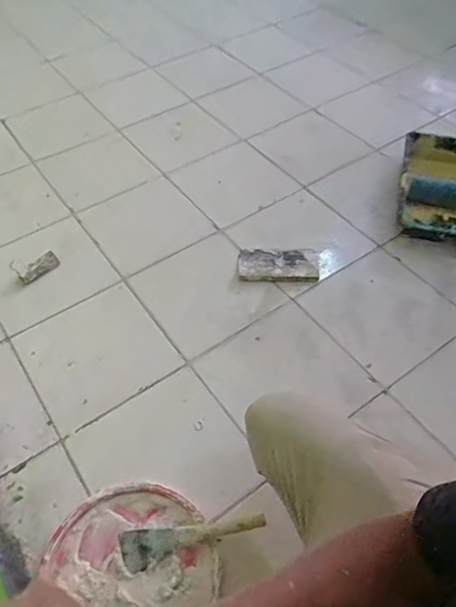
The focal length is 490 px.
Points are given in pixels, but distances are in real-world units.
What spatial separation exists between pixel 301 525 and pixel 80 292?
77.8 centimetres

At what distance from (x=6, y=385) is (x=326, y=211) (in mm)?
922

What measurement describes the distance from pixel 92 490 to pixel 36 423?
0.190 m

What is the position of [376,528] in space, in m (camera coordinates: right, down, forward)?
(0.129, 0.195, 0.420)

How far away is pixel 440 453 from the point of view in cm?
92.2

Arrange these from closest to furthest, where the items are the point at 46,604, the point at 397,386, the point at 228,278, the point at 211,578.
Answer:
the point at 46,604
the point at 211,578
the point at 397,386
the point at 228,278

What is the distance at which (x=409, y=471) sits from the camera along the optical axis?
64.9 cm

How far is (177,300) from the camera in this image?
1.166 meters

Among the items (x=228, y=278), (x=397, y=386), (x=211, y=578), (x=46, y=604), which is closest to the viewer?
(x=46, y=604)

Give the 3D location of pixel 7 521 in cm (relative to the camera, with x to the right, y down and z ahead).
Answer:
(-39.6, 39.2, 87.1)

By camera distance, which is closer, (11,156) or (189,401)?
(189,401)

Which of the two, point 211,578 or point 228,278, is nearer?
point 211,578

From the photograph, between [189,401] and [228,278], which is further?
[228,278]

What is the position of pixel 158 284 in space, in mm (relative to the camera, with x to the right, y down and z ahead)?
(-170, -47, 1189)

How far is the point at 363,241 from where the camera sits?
50.62 inches

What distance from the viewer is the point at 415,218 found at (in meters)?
1.241

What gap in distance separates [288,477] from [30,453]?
1.782 ft

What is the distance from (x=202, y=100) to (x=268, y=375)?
134.0 cm

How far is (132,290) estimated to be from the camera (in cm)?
119.4

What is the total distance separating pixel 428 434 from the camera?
96.8 cm

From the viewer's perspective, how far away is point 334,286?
3.894 ft

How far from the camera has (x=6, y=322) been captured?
3.736ft

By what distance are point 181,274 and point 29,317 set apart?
1.228 feet
